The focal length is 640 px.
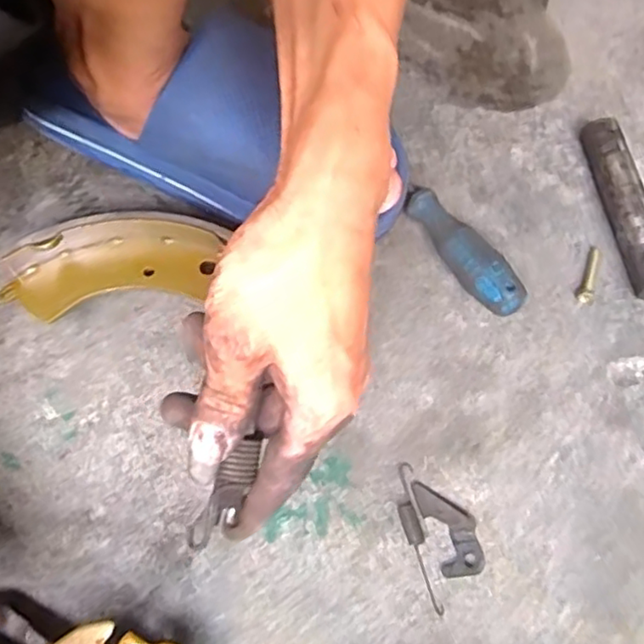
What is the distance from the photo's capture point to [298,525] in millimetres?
345

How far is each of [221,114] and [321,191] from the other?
0.161m

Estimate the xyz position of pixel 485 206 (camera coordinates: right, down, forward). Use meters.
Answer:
(0.109, -0.077, 0.428)

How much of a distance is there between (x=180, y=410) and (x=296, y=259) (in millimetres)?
102

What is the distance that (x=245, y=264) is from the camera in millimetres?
242

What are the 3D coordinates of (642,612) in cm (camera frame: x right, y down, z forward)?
(16.3, 14.7, 32.4)

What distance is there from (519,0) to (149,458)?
0.441 m

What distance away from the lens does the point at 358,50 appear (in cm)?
24.8

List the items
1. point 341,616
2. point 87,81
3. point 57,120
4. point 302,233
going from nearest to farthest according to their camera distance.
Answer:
point 302,233, point 341,616, point 87,81, point 57,120

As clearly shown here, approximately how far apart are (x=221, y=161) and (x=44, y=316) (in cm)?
13.7

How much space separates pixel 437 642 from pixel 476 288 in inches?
7.60

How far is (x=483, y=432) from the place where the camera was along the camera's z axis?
0.363 meters

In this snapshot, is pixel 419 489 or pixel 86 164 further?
pixel 86 164

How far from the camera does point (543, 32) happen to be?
0.493 metres

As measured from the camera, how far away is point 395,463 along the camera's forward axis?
1.173 ft

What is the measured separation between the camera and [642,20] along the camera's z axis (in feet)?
1.640

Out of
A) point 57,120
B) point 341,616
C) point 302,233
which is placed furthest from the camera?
point 57,120

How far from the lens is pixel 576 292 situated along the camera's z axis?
1.305 feet

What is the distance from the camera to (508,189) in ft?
1.420

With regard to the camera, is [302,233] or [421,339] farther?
[421,339]

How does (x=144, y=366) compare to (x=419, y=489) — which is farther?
(x=144, y=366)

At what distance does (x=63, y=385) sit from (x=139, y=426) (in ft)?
0.177

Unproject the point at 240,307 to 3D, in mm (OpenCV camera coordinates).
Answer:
(-30, -6, 239)
